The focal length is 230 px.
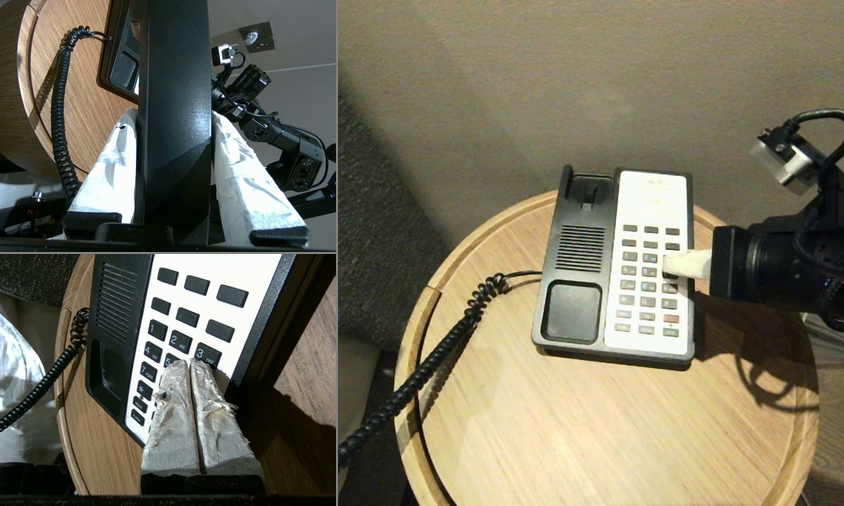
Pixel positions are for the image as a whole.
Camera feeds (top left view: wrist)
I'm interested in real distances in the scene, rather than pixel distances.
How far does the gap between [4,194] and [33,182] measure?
7.9 centimetres

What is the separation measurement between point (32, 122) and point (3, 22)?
0.144 m

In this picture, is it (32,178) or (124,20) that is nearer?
(124,20)

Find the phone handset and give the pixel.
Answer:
(174, 88)

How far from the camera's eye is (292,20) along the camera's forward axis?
68.4cm

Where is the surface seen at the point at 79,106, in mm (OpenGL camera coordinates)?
(-141, 32, -360)

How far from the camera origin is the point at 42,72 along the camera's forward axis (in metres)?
0.302

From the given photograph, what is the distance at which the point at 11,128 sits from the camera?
1.006ft

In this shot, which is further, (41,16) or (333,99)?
(333,99)

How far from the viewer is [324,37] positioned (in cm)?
76.2

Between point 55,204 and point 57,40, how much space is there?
0.517 meters

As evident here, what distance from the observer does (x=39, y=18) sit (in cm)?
29.8

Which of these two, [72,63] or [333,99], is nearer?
[72,63]

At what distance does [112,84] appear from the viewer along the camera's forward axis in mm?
384

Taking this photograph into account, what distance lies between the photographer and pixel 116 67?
390 mm

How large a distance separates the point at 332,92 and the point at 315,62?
132 millimetres

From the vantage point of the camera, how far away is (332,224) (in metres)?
0.754

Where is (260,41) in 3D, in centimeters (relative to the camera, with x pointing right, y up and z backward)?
(31.9, 29.0, -80.3)
